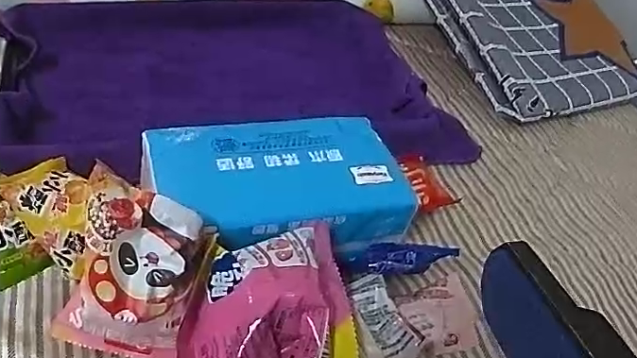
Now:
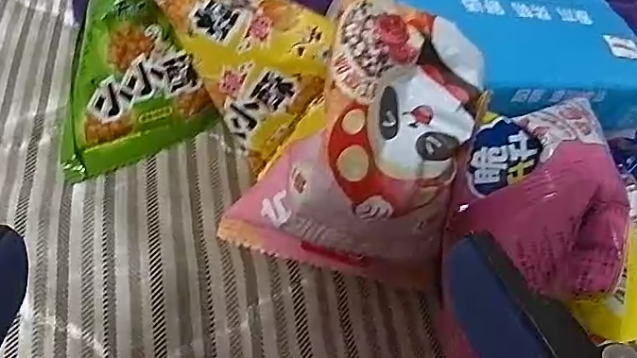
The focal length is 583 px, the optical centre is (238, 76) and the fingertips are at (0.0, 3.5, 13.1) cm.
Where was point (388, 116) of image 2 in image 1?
[127, 260]
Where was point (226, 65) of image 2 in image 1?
[44, 228]
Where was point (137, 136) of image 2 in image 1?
[5, 271]
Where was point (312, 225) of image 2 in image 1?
[97, 327]
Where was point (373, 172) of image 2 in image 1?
[121, 295]
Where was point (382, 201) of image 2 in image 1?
[129, 313]
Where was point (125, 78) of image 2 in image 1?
out of view
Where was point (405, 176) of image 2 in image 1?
[142, 297]
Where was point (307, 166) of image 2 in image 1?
[84, 293]
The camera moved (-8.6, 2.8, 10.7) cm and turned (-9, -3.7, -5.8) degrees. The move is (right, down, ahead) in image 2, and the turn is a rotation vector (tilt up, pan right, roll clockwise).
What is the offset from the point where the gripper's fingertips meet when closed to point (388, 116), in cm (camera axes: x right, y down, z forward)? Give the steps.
Match in image 1: (127, 260)
Lens distortion: small
With the camera's turn undone = (127, 260) rotated by (9, 3.7, 5.8) degrees = (156, 152)
Shift in x = 156 − 388 = -232 px
Pixels from centre = 156 − 238 = -82 px
Depth = (focal length × move right − pixels from centre × move ahead) ÷ shift = (583 × (-8.6) − (-82) × 10.7) ÷ (-232) = (-5013.8 − (-877.4)) ÷ (-232) = -4136.4 ÷ (-232) = 17.8 cm
Right of the camera = (x − centre x) × depth ÷ focal length = (388 − 238) × 17.8 ÷ 583 = 4.6 cm
Down from the camera = (y − centre y) × depth ÷ focal length = (116 − 76) × 17.8 ÷ 583 = 1.2 cm
From the fingertips = (right, down, depth) − fingertips = (4.6, 1.2, 17.8) − (0.0, 3.5, 13.1) = (4.6, -2.3, 4.7) cm
Is that point where the fingertips would close? no
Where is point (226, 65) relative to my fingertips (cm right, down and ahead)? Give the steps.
Match in image 1: (44, 228)
Lens distortion: too large to triangulate
Depth ≈ 20.4 cm
Right of the camera = (x − centre x) × depth ÷ focal length = (226 − 238) × 20.4 ÷ 583 = -0.4 cm
Down from the camera = (y − centre y) × depth ÷ focal length = (65 − 76) × 20.4 ÷ 583 = -0.4 cm
From the fingertips = (right, down, depth) − fingertips = (-0.4, -0.4, 20.4) − (0.0, 3.5, 13.1) = (-0.4, -3.9, 7.3) cm
Is that point where the fingertips would close? no
